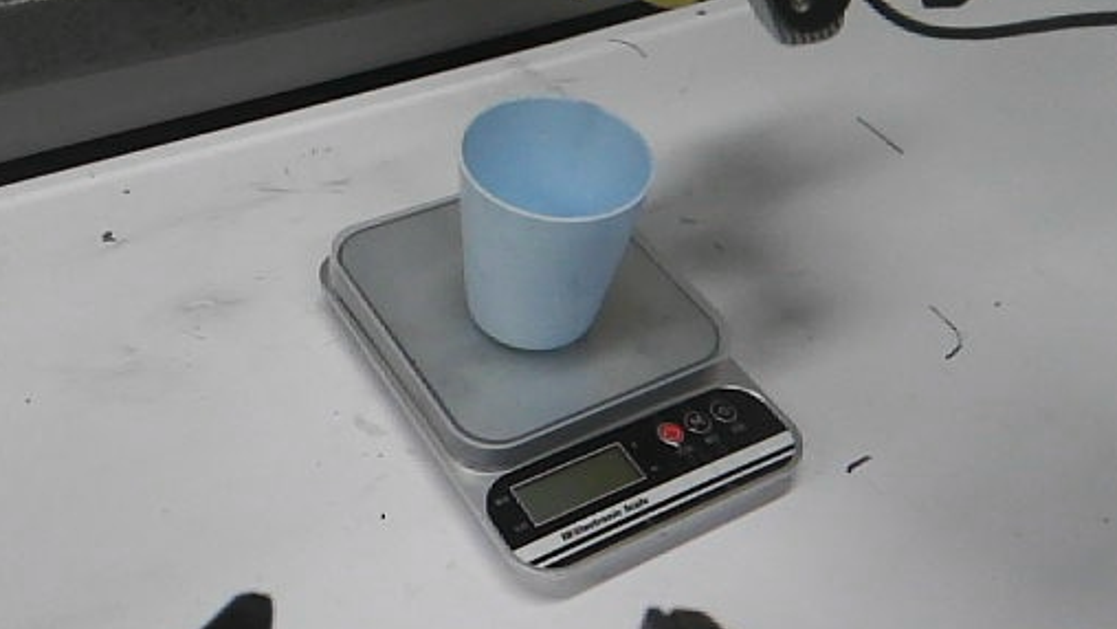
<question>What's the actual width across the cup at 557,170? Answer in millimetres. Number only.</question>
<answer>66</answer>
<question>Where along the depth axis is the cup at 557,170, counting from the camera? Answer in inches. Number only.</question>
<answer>17.7</answer>
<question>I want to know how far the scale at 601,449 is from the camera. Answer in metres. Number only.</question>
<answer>0.447</answer>
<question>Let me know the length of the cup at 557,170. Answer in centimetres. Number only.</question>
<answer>10.1</answer>
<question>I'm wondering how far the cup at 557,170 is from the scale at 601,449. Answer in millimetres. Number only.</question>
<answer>118</answer>
